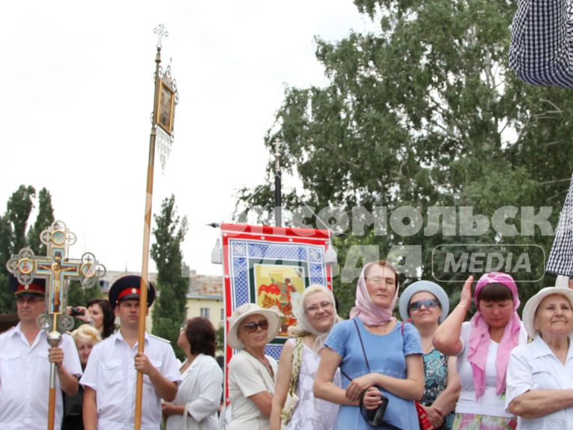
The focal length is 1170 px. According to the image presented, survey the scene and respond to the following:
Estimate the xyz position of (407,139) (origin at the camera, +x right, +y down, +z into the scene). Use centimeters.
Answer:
(300, -186, 2875)

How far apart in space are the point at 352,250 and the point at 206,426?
19.9 metres

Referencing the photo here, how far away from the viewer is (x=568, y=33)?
3046mm

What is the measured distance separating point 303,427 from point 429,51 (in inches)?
908

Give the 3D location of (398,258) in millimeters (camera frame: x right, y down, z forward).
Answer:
(2758, 1083, 28642)

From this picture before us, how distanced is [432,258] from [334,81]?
17.2 feet

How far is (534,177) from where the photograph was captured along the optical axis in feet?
93.6

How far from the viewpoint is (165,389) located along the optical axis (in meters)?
7.91

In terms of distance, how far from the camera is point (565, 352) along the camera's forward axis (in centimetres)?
579

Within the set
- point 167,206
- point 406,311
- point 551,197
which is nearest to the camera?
point 406,311

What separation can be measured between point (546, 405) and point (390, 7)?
85.3 ft

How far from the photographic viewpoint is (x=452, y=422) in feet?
21.6

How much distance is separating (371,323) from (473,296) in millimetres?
1015

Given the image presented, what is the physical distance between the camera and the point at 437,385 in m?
6.84

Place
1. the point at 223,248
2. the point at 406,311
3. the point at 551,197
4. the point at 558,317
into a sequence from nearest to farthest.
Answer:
the point at 558,317 < the point at 406,311 < the point at 223,248 < the point at 551,197

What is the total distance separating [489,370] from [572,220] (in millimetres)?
3379

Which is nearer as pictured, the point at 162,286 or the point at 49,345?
the point at 49,345

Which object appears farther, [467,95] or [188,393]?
[467,95]

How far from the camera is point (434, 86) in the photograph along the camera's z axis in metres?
29.1

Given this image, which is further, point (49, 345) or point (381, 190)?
point (381, 190)

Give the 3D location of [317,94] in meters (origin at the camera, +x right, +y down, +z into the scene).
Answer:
(0.79, -3.08, 29.89)

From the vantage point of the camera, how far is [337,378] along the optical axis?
624cm

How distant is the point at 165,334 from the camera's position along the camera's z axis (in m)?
53.8
